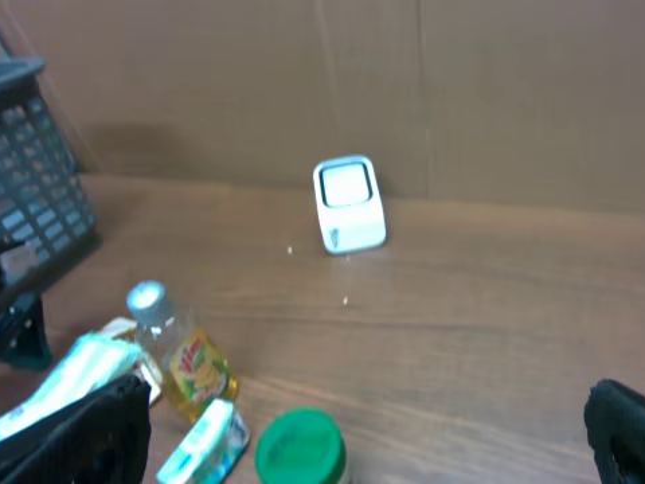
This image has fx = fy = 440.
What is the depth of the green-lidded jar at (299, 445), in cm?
33.9
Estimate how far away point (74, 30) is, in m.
0.75
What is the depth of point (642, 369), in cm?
43.0
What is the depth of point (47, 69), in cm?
82.8
